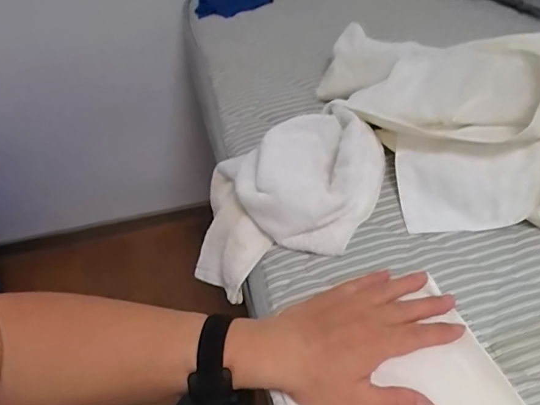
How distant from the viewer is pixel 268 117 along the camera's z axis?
28.57 inches

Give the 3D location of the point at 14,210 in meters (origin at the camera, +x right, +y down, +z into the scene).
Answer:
(-0.814, 0.024, 1.468)

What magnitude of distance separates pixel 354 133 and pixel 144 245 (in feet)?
4.21

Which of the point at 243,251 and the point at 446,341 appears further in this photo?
the point at 243,251

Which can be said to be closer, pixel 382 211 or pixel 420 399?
pixel 420 399

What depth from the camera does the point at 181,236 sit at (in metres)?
1.68

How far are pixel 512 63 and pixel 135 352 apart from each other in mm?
529

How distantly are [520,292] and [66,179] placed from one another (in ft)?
4.29

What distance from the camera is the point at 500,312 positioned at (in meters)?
0.46

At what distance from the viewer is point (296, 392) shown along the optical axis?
38.4 centimetres

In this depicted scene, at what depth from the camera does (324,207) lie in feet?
1.65

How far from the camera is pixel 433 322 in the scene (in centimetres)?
43.5

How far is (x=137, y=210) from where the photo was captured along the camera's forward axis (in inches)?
63.12

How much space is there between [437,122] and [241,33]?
56.1 cm

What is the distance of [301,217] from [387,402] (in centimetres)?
21.1

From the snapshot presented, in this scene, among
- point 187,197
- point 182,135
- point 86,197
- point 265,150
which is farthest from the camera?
point 187,197

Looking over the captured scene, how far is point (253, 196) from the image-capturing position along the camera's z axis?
524mm

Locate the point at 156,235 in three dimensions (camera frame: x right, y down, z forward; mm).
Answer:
(-416, 122, 1672)

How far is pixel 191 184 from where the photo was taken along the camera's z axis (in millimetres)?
1547

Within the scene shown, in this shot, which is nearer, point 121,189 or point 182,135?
point 182,135

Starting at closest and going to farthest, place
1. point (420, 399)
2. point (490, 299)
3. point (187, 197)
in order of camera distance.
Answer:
1. point (420, 399)
2. point (490, 299)
3. point (187, 197)

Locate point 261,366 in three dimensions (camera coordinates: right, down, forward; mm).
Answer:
(-7, 137, 380)

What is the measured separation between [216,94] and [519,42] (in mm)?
466
